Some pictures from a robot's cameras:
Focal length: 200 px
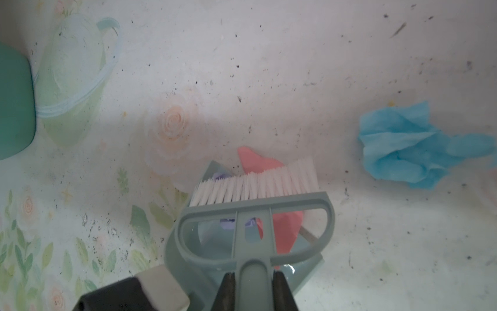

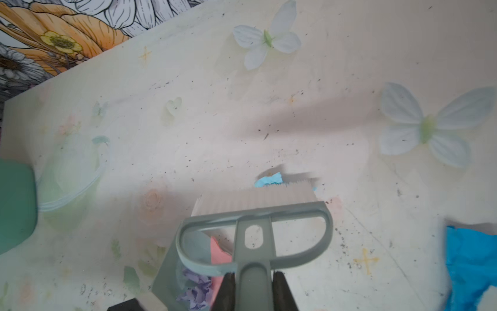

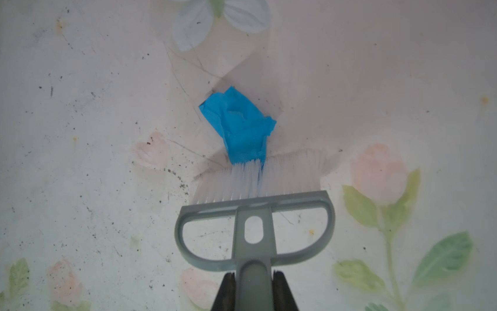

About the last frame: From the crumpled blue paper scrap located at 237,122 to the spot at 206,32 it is 78 mm.
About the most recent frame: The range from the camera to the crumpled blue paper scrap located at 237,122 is 166 mm.
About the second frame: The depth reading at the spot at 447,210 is 197 mm.
